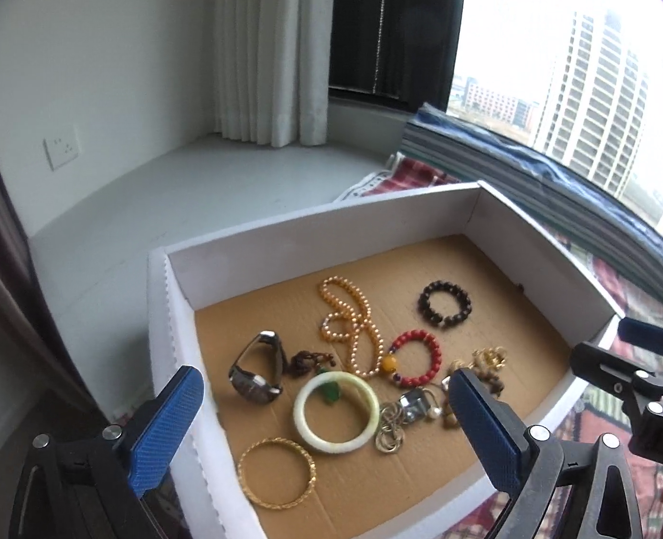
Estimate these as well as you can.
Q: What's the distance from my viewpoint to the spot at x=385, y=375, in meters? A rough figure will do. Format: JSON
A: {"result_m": 0.29}
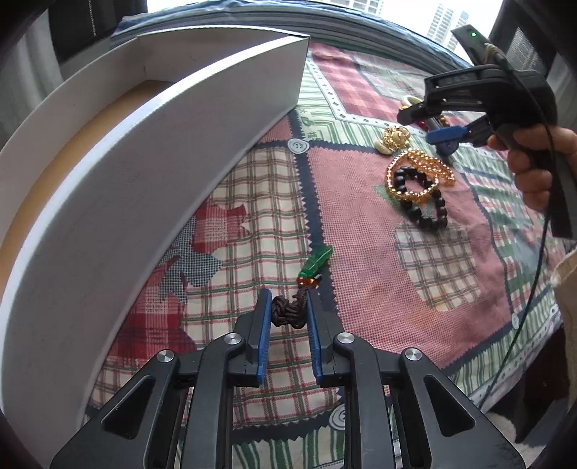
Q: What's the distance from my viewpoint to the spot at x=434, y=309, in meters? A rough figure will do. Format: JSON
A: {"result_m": 0.15}
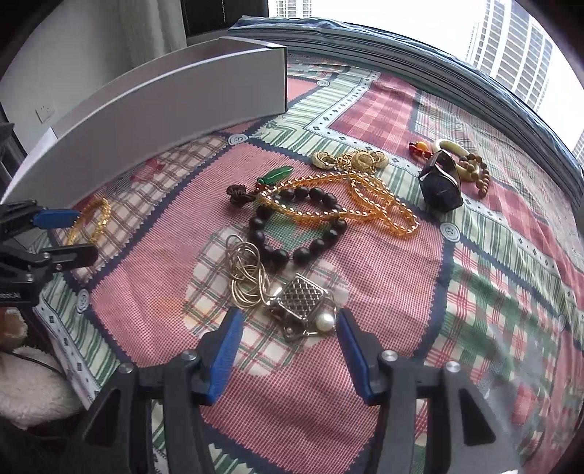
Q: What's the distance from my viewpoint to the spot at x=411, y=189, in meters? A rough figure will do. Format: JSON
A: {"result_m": 0.20}
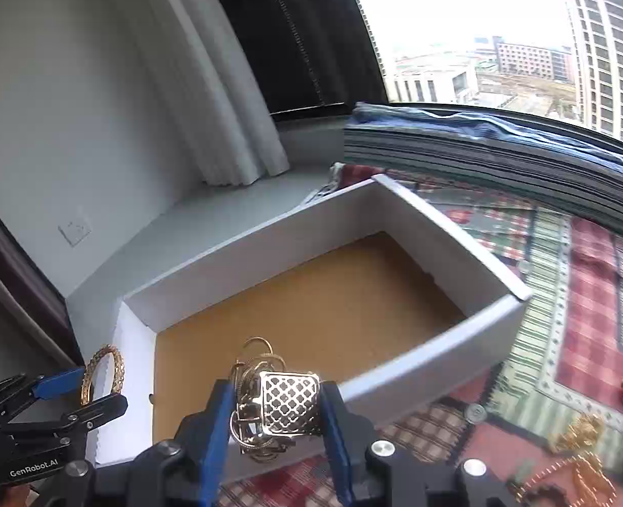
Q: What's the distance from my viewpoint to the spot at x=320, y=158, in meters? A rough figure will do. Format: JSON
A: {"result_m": 0.86}
